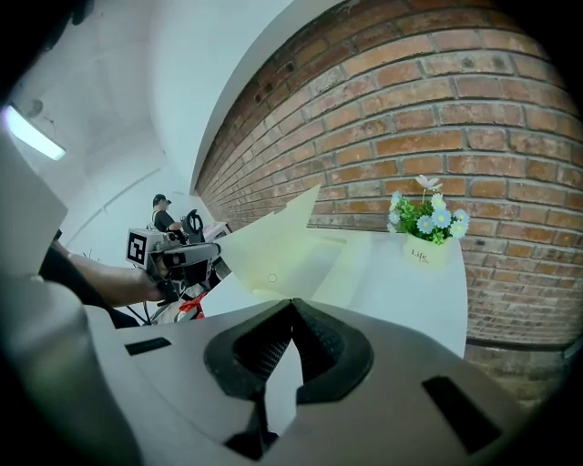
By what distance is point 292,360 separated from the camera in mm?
241

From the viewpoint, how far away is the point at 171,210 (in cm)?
195.0

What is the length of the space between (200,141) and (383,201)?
0.971 meters

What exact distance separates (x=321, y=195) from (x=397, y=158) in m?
0.308

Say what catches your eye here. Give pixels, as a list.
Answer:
- folder (282, 251)

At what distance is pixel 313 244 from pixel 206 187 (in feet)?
5.521

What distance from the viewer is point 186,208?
82.02 inches

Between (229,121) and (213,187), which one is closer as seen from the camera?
(229,121)

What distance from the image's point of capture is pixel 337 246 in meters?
0.497

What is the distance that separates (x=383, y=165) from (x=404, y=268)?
0.949ft

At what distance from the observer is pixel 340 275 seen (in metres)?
0.382

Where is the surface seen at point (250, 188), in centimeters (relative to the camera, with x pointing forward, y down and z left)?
(88.3, -30.3, 28.4)

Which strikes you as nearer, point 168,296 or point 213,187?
point 168,296

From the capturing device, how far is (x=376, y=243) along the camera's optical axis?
1.369 feet

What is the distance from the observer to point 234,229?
177.0cm

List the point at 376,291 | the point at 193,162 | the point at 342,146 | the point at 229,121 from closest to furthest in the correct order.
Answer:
the point at 376,291
the point at 342,146
the point at 229,121
the point at 193,162

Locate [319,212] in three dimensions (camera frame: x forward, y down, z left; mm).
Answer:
(612, -96, -122)

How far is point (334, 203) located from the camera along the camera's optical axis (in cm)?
52.6
